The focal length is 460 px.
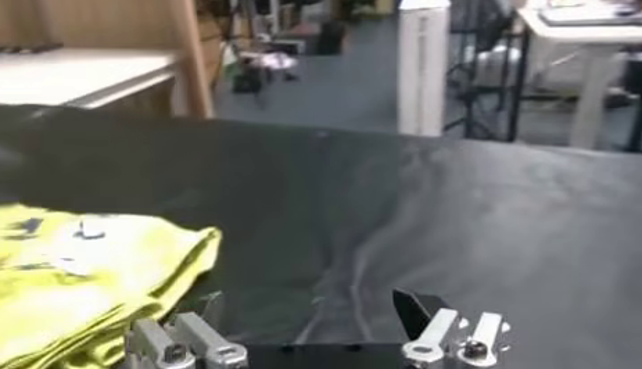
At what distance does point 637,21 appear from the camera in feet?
4.060

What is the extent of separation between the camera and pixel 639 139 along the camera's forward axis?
6.887ft

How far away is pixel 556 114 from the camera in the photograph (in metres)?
3.010

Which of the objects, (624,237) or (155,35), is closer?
(624,237)

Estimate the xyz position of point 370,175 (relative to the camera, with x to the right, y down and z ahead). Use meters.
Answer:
(0.055, -0.010, 0.522)

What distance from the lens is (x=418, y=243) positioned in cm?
40.1

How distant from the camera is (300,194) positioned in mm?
487

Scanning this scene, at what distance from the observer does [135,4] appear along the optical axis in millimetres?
1588

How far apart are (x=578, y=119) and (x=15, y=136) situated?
4.668 feet

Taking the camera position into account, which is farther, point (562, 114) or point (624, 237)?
point (562, 114)

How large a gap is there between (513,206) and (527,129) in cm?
260.9

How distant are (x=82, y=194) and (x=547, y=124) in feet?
9.561

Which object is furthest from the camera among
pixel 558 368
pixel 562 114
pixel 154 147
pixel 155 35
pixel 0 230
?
pixel 562 114

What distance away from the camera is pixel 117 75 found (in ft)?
3.676

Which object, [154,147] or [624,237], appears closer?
[624,237]

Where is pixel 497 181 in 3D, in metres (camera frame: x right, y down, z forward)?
(0.187, -0.004, 0.500)

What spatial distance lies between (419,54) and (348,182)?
77.4cm

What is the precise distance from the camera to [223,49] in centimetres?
417.4

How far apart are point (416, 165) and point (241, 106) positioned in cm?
324.4

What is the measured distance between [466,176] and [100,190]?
0.415m

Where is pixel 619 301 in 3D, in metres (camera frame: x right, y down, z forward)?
(0.208, 0.082, 0.330)

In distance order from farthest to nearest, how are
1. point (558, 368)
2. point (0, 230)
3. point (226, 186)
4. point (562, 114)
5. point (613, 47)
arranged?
point (562, 114), point (613, 47), point (226, 186), point (0, 230), point (558, 368)

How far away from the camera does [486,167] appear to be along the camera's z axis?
529 millimetres
